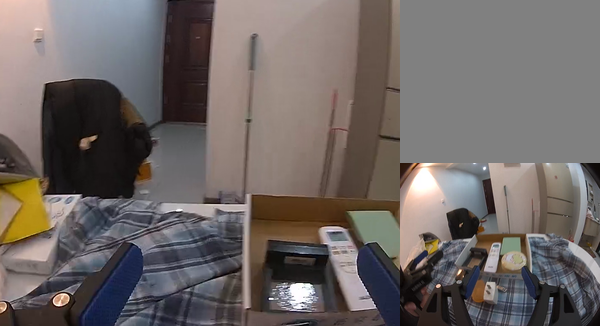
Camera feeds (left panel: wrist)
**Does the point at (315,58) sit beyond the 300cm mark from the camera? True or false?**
False.

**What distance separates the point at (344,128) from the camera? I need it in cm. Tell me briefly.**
The z-distance from the camera to the point at (344,128) is 150.4cm.

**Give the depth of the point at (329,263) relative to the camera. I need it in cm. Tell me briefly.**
From the lens, the point at (329,263) is about 24.5cm away.

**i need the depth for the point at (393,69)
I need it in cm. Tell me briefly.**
The depth of the point at (393,69) is 92.2cm.

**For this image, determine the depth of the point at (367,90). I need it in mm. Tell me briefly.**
From where the picture was taken, the point at (367,90) is about 1204mm away.

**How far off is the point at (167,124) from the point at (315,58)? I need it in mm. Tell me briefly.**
Taking depth into account, the point at (315,58) and the point at (167,124) are 3136mm apart.

